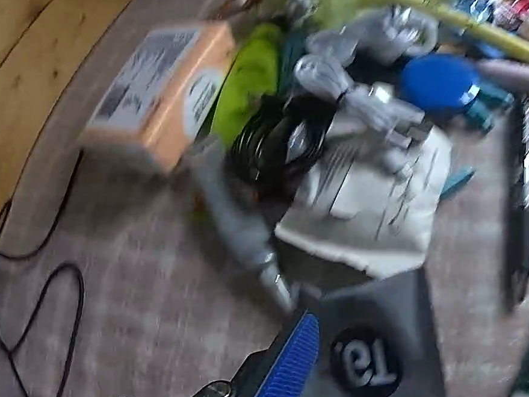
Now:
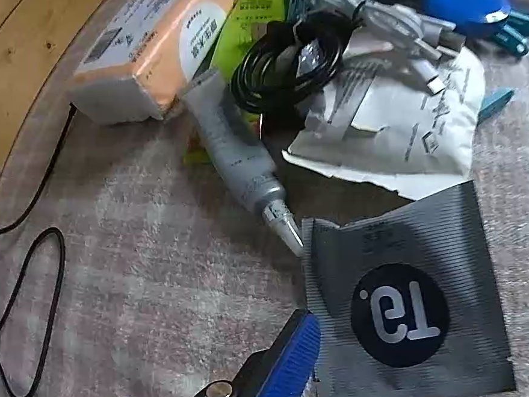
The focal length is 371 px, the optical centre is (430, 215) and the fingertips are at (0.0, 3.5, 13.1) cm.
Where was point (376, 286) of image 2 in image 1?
[349, 341]
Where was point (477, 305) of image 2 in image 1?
[424, 362]
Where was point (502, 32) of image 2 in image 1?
[471, 109]
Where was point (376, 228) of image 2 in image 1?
[349, 299]
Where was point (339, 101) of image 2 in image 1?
[322, 184]
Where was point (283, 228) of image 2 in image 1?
[276, 291]
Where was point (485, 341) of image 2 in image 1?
[428, 389]
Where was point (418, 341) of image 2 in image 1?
[379, 385]
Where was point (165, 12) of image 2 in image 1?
[170, 79]
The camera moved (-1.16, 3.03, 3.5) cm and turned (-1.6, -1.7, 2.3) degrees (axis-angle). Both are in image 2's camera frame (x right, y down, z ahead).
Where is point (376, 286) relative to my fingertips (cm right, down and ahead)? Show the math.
Match in image 1: (349, 341)
Lens distortion: too large to triangulate
Depth: about 13.0 cm
Right of the camera = (x - centre x) * depth / focal length = (376 - 430) * 13.0 / 371 = -1.9 cm
Down from the camera = (y - centre y) * depth / focal length = (286 - 215) * 13.0 / 371 = 2.5 cm
Offset = (right, down, depth) - fingertips = (-1.9, 2.5, 13.0) - (0.0, 3.5, 13.1) = (-1.9, -1.0, -0.1) cm
Is that point where the fingertips would close? yes
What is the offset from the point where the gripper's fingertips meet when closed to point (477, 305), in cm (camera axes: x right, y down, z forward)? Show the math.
Match in image 1: (424, 362)
Lens distortion: too large to triangulate
Depth: about 12.1 cm
Right of the camera = (x - centre x) * depth / focal length = (477 - 430) * 12.1 / 371 = 1.5 cm
Down from the camera = (y - centre y) * depth / focal length = (305 - 215) * 12.1 / 371 = 2.9 cm
Offset = (right, down, depth) - fingertips = (1.5, 2.9, 12.1) - (0.0, 3.5, 13.1) = (1.5, -0.6, -1.0) cm
Is that point where the fingertips would close? yes
